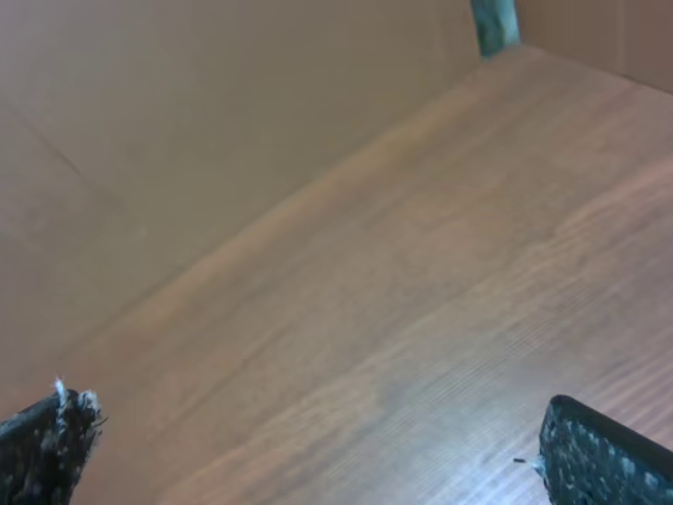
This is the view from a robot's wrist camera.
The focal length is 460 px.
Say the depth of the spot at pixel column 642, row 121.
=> roughly 59.1 cm
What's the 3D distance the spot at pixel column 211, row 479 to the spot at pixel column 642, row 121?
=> roughly 70.5 cm
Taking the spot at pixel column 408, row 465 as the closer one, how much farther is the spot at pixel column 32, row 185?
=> roughly 18.7 cm
